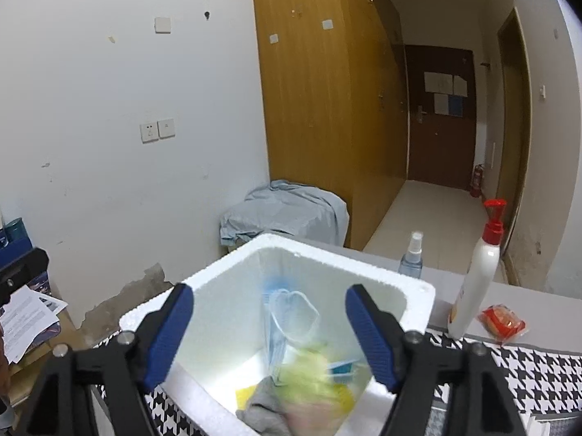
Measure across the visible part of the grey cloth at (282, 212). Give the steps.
Actual size ~ 69.3 cm
Edge pixels: (226, 212), (348, 213)
Size in pixels = sqrt((348 - 226)**2 + (213 - 212)**2) = 122 px
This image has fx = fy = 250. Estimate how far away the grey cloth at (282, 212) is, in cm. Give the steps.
Distance = focal length * actual size / size in pixels = 250 * 69.3 / 122 = 142.0 cm
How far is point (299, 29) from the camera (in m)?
1.127
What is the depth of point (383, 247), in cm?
183.7
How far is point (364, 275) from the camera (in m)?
0.189
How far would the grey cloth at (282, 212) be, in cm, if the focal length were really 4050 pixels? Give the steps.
Distance = focal length * actual size / size in pixels = 4050 * 69.3 / 122 = 2300.5 cm
